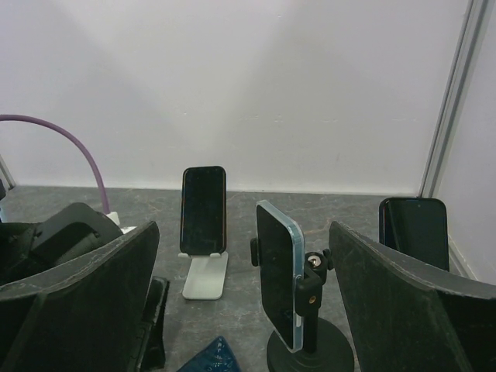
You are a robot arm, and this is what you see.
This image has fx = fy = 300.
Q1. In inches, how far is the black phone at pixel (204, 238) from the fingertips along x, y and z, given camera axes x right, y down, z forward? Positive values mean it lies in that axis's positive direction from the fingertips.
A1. (-2.6, 2.4, 13.3)

